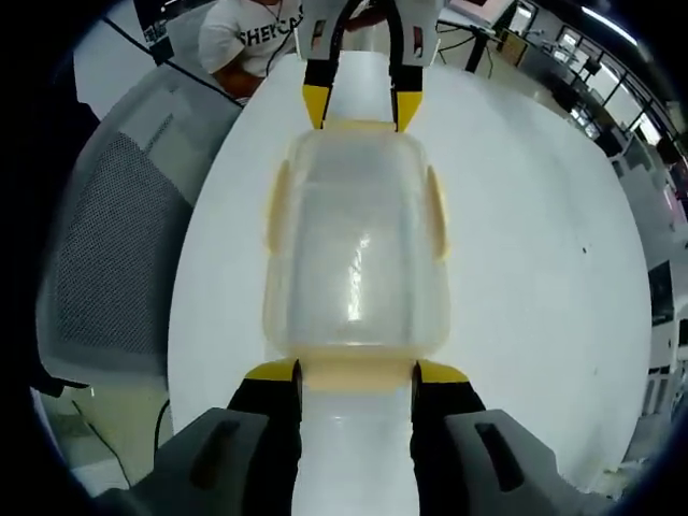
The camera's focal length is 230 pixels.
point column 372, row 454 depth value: 0.158 metres
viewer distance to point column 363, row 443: 0.162 metres
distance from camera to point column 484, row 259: 0.220 metres
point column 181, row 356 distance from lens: 0.179 metres
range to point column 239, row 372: 0.179 metres
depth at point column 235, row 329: 0.192 metres
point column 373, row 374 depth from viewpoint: 0.109 metres
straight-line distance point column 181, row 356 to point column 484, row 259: 0.347 metres
